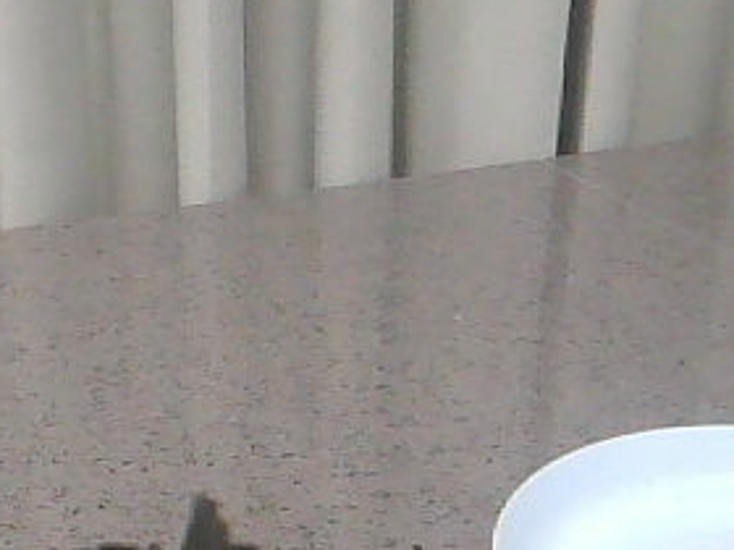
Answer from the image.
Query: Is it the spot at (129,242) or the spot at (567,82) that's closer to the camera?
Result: spot at (129,242)
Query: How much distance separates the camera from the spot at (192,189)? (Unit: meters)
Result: 0.754
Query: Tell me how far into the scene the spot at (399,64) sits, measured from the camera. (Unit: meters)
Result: 0.805
